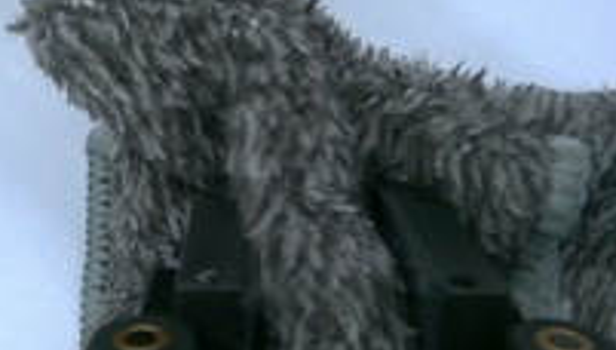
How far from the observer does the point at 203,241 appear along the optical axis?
7.9cm

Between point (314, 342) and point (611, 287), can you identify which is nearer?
point (314, 342)

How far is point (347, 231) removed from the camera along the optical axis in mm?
81

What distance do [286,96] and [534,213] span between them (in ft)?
0.12

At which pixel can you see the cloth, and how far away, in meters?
(320, 216), 0.082 meters

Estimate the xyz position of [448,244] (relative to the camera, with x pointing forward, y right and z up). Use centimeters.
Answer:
(8.0, 1.6, -0.8)

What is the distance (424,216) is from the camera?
8.6cm

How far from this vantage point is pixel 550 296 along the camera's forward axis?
3.58 inches

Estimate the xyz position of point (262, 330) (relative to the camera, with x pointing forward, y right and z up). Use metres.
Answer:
(0.076, -0.005, -0.018)

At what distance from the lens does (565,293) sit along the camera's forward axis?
0.309ft

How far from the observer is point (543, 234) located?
90 millimetres

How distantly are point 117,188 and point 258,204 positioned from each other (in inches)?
1.01

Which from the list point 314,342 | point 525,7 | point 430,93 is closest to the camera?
point 314,342

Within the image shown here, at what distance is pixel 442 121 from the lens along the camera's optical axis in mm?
90

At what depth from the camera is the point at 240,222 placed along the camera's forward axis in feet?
0.28

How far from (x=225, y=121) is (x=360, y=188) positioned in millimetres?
21

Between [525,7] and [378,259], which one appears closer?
[378,259]

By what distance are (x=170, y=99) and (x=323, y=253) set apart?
3.2cm
